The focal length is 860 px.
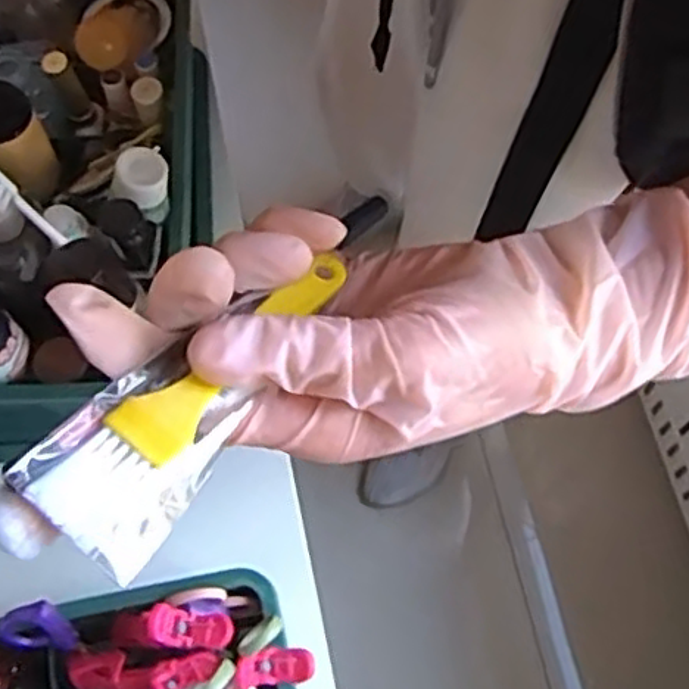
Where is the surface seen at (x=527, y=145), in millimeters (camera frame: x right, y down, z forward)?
(110, -121, 526)

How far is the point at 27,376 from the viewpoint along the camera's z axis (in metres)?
0.461

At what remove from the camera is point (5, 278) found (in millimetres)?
469

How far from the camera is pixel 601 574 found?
4.542 feet

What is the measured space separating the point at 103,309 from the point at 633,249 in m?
0.167

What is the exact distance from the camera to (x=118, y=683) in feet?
1.257

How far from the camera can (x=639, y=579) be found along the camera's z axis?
1342 mm

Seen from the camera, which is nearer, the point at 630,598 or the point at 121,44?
the point at 121,44

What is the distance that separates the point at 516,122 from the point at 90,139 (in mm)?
262

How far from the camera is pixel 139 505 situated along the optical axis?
21.9cm

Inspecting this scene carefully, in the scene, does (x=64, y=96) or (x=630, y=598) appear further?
(x=630, y=598)

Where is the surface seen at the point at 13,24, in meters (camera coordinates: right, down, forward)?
(-0.219, -0.212, 0.562)

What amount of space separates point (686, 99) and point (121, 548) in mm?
232

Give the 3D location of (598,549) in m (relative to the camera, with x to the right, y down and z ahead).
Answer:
(0.410, 0.333, 1.408)

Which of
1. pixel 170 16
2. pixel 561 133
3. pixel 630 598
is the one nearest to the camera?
pixel 561 133

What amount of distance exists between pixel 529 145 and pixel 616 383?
0.945 feet

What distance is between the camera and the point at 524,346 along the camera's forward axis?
9.69 inches

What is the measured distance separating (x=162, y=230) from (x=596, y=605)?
111.5 centimetres

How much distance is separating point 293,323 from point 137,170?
0.816 feet

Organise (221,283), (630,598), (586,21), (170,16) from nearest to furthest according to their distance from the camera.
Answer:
(221,283), (586,21), (170,16), (630,598)

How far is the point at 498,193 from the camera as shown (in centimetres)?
58.2

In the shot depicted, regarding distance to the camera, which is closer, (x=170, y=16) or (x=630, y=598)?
(x=170, y=16)

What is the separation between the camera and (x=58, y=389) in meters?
0.454
